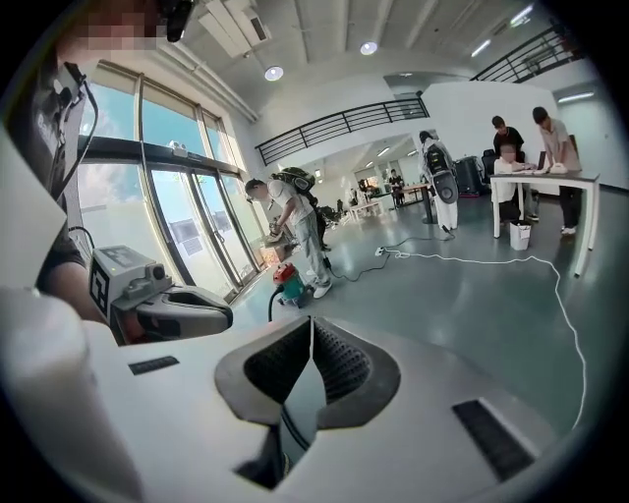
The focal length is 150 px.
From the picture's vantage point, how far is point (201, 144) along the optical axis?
2472 mm

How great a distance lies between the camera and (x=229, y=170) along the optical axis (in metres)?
3.15

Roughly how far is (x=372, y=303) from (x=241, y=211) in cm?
345.1

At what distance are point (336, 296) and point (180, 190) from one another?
2743mm

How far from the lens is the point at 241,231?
3123 mm

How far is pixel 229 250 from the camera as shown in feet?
8.77

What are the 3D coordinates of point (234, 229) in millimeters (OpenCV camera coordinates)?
(-1693, -386, 3015)

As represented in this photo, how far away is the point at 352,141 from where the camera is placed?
4117 mm

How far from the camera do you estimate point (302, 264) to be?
112.97 inches

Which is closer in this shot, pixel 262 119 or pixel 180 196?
pixel 180 196

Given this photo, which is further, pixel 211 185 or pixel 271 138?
pixel 271 138

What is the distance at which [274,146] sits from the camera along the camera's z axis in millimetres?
4469

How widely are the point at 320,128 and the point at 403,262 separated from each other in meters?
4.89

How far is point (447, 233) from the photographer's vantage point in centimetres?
177.9

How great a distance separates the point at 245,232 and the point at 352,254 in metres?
2.48

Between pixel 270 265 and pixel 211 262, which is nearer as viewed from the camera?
pixel 211 262

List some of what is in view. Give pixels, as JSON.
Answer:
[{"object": "counter", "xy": [575, 177]}]

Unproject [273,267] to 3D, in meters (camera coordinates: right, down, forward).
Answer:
(-0.890, 0.477, 3.359)
